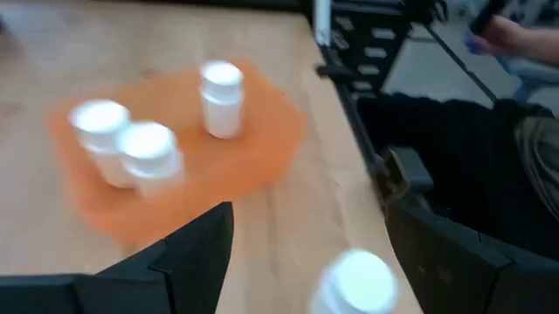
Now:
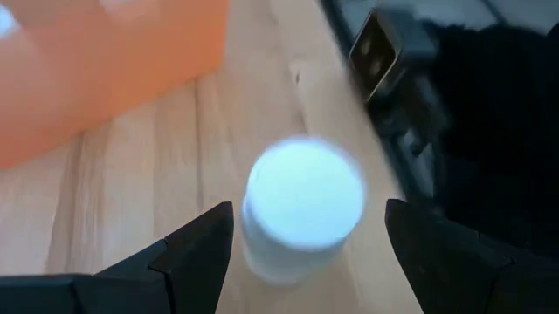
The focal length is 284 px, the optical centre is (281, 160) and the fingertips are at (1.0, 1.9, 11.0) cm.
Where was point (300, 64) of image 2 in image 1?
[337, 174]
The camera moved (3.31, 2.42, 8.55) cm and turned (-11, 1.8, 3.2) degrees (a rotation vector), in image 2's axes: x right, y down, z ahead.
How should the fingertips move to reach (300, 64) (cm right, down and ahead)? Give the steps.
In image 1: (337, 174)
Lens distortion: small
Corrected for the turn = (337, 174) rotated by (11, -1.8, -3.2) degrees = (327, 116)
Parallax in y = 116 − 64 = 52 px
Pixels from centre = 116 − 160 = -44 px
Depth = (focal length × move down − pixels from centre × move ahead) / parallax = (284 × 2.42 − (-44) × 8.55) / 52 = (687.28 − (-376.2)) / 52 = 1063.48 / 52 = 20.5 cm
Right of the camera = (x − centre x) × depth / focal length = (300 − 281) × 20.5 / 284 = 1.4 cm
Down from the camera = (y − centre y) × depth / focal length = (64 − 160) × 20.5 / 284 = -6.9 cm
From the fingertips = (right, down, depth) − fingertips = (1.4, -6.9, 20.5) − (1.0, 1.9, 11.0) = (0.4, -8.8, 9.5) cm
If I closed now, would that point be between the fingertips? no
